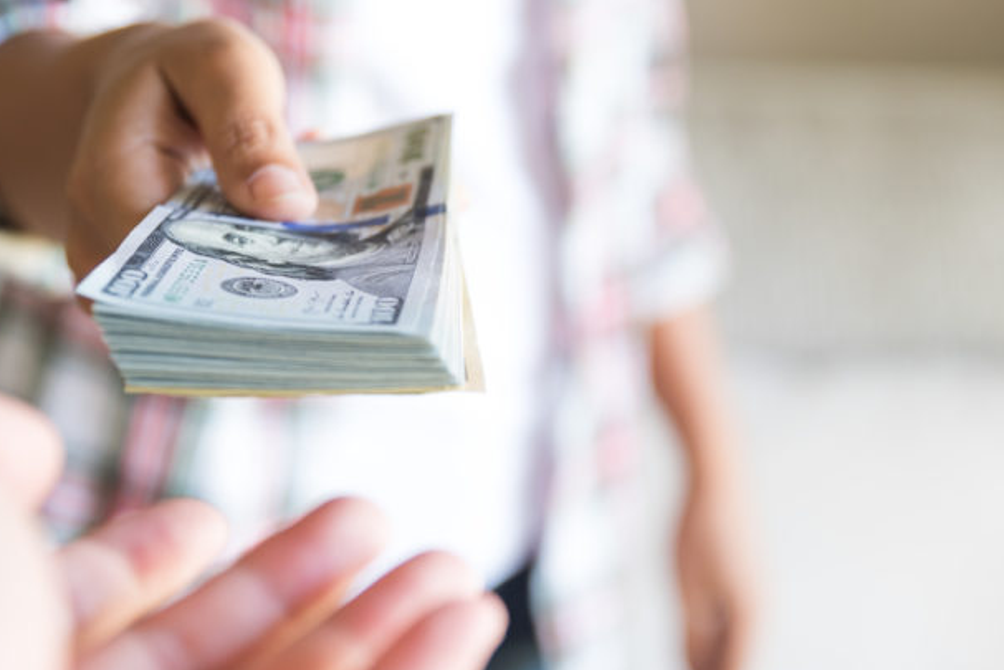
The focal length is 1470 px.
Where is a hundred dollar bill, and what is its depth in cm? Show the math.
Position in the image: (300, 282)
Edges: (100, 323), (455, 248)
Apparent size = √((455 − 100)² + (323 − 248)²) = 363 px
Real size ≈ 11.2 cm
Depth = focal length × real size / apparent size = 1470 × 11.2 / 363 = 45.4 cm
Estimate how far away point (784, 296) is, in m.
1.399
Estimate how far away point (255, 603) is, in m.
0.491
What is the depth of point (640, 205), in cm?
95.3
